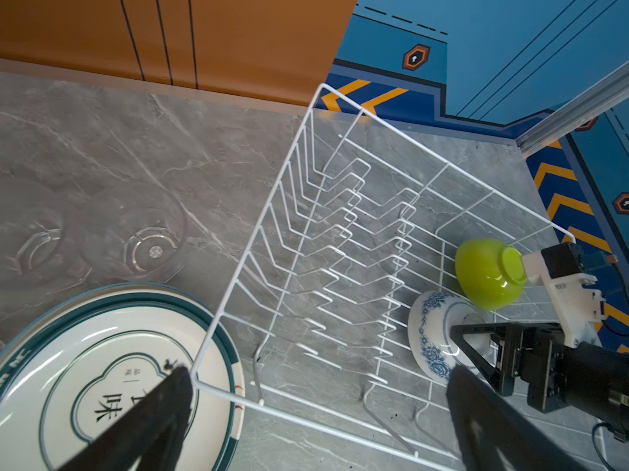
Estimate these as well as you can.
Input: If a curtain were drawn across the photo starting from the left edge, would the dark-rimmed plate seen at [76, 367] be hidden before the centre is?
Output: yes
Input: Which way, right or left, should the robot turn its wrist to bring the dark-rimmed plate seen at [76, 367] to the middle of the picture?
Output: left
